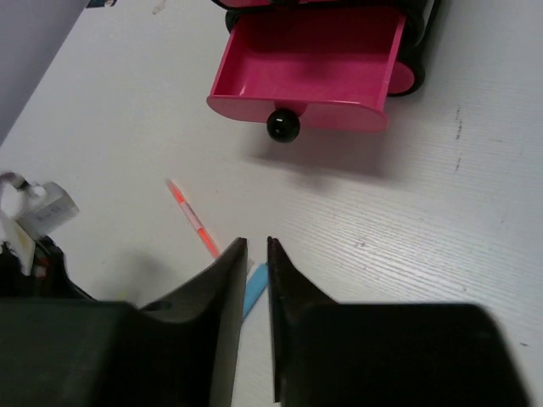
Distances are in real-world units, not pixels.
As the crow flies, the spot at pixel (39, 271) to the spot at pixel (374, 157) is 0.329 metres.
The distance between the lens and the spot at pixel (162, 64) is 0.553 metres.
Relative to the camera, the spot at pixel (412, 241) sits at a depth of 0.300 metres.
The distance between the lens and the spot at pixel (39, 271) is 0.280 metres.
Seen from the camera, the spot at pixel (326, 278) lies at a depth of 0.319 metres.
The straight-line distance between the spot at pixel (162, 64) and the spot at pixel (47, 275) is 0.402 metres.
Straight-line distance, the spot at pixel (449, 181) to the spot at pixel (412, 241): 0.066 metres.
